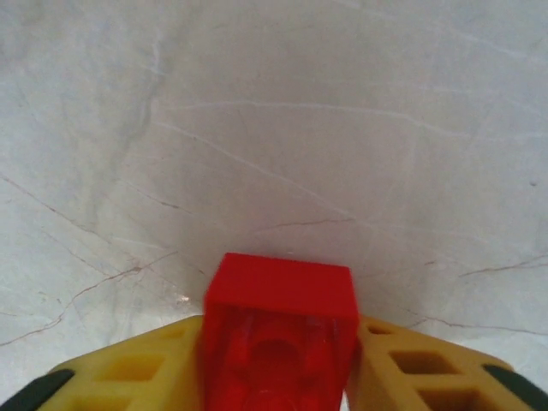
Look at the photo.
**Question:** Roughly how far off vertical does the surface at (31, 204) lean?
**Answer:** 90 degrees

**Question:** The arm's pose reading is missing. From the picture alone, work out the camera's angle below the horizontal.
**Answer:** 69 degrees

